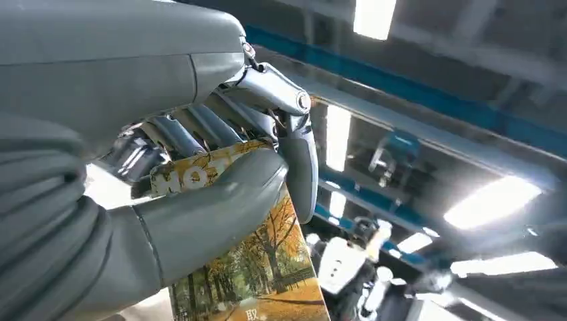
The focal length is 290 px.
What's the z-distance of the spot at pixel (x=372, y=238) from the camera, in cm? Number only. 194
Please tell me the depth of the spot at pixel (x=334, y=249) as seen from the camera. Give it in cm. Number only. 188
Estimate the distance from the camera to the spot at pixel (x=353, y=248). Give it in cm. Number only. 189
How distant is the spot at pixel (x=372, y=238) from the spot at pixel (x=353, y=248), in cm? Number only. 16
